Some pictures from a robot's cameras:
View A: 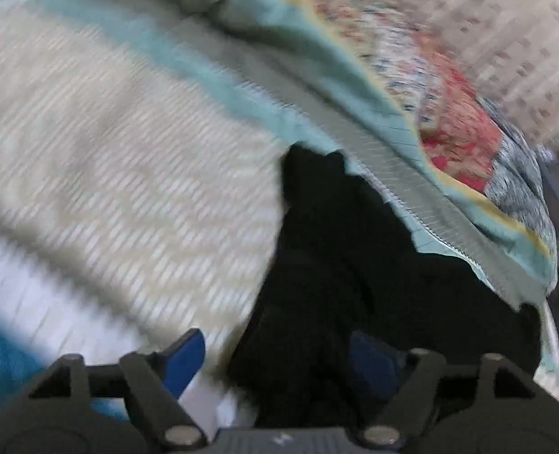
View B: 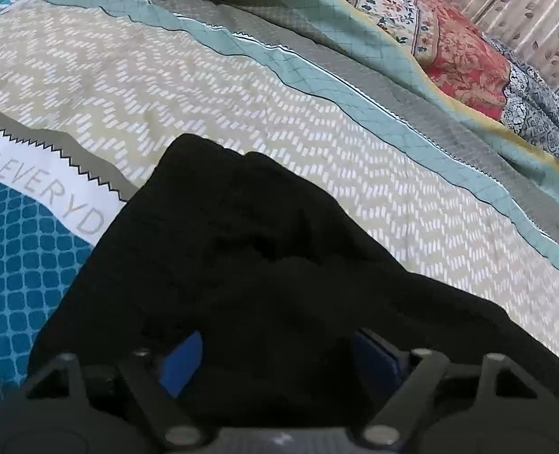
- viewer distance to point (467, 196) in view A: 61.4 cm.
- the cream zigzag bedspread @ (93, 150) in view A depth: 23.2 cm.
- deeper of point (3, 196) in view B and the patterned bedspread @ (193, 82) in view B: The patterned bedspread @ (193, 82) in view B.
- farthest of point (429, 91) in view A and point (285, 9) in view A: Point (429, 91) in view A.
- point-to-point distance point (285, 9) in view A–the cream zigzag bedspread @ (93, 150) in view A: 41.1 cm.
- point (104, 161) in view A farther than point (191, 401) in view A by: 5.4 cm.
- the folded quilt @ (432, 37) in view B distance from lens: 52.6 cm.
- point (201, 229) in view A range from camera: 25.4 cm.
